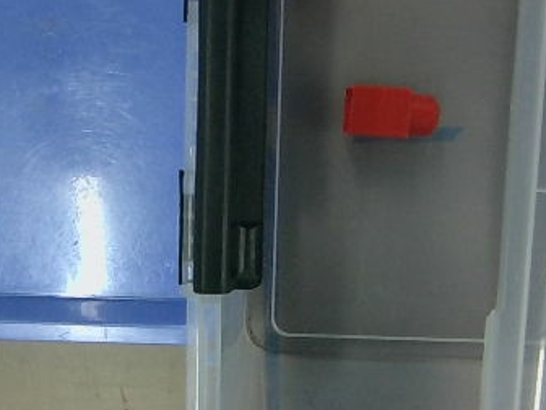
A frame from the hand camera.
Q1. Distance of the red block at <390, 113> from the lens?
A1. 0.470 m

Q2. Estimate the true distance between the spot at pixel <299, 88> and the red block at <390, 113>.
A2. 0.065 m

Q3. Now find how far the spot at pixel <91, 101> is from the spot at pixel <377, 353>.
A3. 0.258 m

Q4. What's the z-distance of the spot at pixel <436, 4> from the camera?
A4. 0.496 m

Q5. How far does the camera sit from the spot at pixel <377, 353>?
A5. 0.519 m

